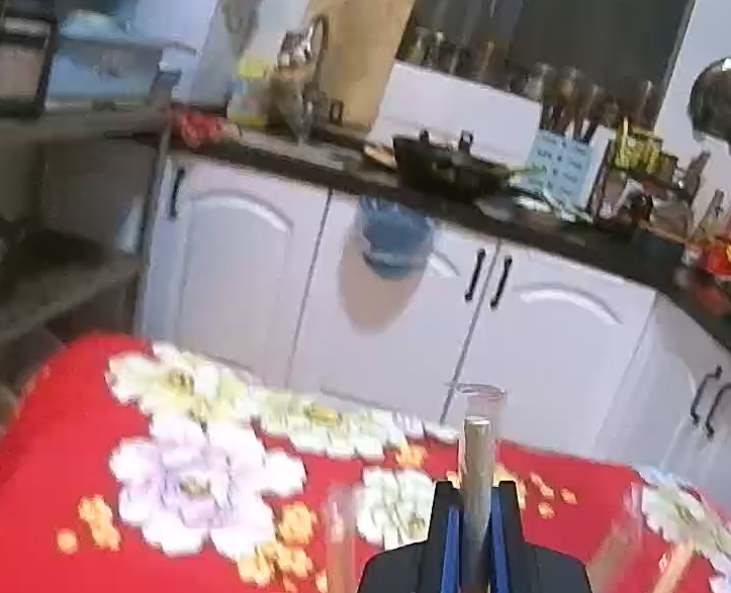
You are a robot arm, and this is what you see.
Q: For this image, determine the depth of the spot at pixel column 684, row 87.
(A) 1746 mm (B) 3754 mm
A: (A)
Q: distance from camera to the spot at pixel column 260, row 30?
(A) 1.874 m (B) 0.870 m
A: (A)
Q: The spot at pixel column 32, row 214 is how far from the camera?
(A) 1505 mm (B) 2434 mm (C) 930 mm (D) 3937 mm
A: (A)
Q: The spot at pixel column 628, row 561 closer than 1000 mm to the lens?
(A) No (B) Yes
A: (B)
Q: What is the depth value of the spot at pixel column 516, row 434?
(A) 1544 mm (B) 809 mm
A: (A)
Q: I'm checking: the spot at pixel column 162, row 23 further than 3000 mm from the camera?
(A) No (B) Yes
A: (A)
